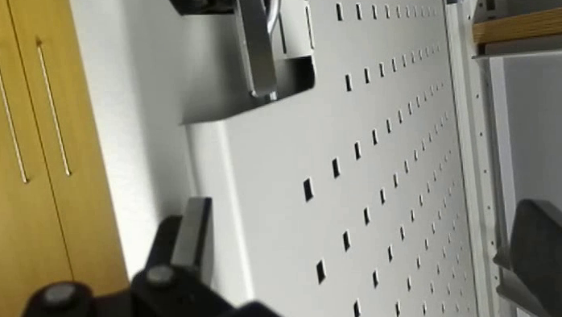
Prompt: Let me know the depth of the spot at (22, 139).
Response: 2.75 metres

Prompt: Find the real distance, not the image one, between the spot at (43, 14) and the spot at (22, 139).
Response: 0.64 metres

Prompt: Checking: how far is the spot at (65, 57) from my camera right now?
Response: 2.72 metres

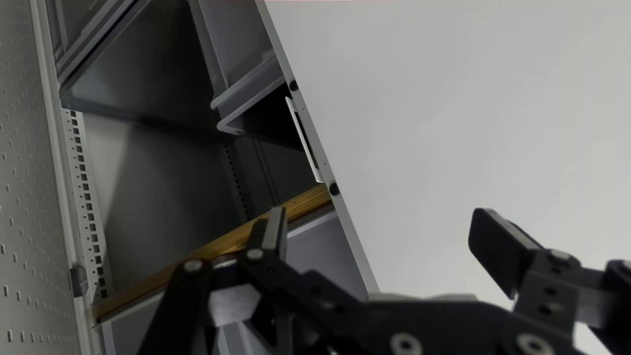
Prompt: Let me know the depth of the perforated panel located at (34, 197).
Response: 0.60 metres

Prompt: Find the real distance, not the image one, between the spot at (541, 27) and the wooden board located at (224, 244).
Response: 0.46 metres

Prompt: Checking: how far is the plain grey door located at (468, 124) from my camera right now?
Response: 0.31 metres

